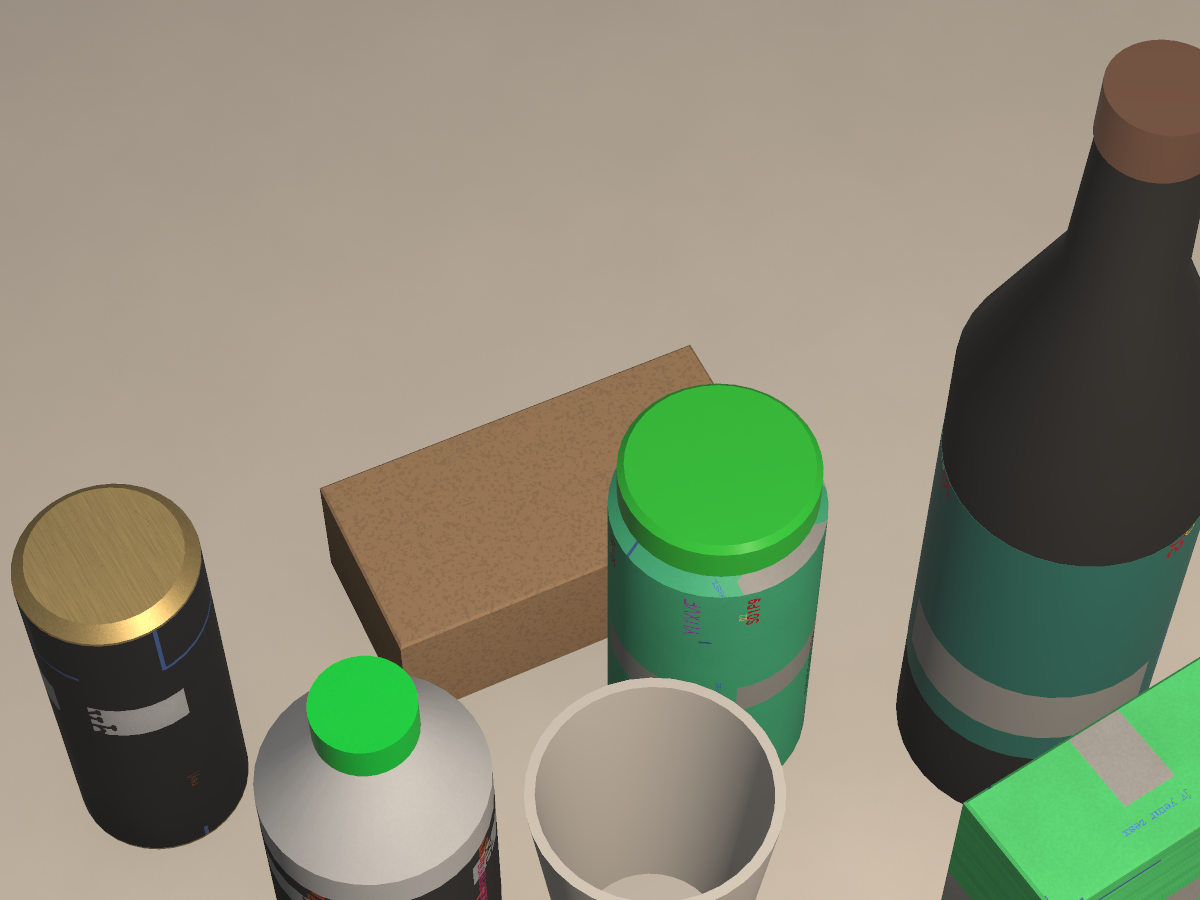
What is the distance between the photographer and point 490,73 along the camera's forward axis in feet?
3.48

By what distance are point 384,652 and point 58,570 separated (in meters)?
0.15

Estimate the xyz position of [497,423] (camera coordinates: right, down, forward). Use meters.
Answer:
(-0.033, -0.009, 0.914)

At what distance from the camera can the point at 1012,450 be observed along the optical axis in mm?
735

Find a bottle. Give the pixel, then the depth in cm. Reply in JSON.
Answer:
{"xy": [1068, 456], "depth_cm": 72.7}

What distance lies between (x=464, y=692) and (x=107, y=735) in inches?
5.32

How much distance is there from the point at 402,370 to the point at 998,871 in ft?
1.16

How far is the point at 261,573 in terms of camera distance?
936 mm

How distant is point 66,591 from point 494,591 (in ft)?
0.50

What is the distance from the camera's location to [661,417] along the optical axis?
0.79m

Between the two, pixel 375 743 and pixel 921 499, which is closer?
pixel 375 743

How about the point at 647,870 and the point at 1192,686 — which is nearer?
the point at 1192,686

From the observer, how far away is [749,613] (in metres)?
0.79

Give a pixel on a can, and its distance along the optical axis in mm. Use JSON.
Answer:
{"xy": [133, 662], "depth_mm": 782}

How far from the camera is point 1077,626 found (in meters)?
0.79

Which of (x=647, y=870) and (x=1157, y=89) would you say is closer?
(x=1157, y=89)

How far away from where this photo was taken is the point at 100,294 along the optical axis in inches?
39.46

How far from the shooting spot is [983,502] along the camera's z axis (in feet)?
2.49

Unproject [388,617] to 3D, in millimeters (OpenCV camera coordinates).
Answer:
(-66, 52, 873)
